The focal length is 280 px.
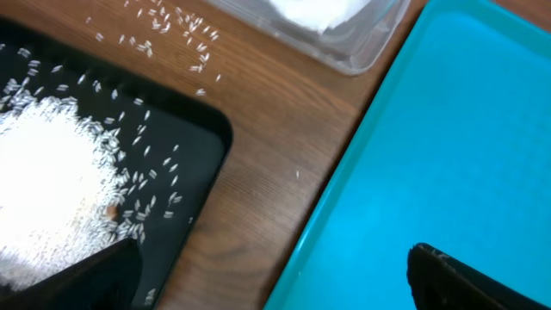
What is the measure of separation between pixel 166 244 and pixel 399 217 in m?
0.199

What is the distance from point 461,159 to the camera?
0.265 m

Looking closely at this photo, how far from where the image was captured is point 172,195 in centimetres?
23.3

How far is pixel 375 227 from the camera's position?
9.58 inches

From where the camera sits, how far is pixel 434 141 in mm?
266

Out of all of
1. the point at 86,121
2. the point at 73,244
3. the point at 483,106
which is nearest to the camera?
the point at 73,244

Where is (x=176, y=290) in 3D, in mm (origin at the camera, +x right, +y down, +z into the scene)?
(-80, 107, 220)

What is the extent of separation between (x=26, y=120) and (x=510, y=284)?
0.441 m

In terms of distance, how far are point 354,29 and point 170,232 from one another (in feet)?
0.822

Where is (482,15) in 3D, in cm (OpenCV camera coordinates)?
(22.0, -14.9, 29.5)

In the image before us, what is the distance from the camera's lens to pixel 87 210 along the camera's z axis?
0.224m

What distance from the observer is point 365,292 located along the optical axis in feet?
0.759

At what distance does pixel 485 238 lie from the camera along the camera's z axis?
0.251 m

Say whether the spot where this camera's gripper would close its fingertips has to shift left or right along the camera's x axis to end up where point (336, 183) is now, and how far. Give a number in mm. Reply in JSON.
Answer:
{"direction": "right", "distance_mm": 52}

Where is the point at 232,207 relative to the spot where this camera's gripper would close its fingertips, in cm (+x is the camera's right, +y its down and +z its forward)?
(-3.6, 1.0, 14.2)

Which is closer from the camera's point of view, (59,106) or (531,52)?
(59,106)

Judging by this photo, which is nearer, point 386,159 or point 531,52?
point 386,159

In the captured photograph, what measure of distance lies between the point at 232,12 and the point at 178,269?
9.46 inches

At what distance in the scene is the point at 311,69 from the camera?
27.1 cm

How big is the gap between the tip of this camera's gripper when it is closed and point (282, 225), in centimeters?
14.5

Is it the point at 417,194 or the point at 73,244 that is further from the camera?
the point at 417,194

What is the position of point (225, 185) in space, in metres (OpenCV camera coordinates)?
(-0.044, 0.026, 0.241)

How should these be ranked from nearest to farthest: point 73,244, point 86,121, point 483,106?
point 73,244 < point 86,121 < point 483,106

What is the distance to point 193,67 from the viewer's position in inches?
10.25

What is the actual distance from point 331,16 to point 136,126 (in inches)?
8.08

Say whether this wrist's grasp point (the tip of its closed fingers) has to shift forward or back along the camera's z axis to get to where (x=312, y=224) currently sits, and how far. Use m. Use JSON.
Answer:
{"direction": "forward", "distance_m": 0.135}
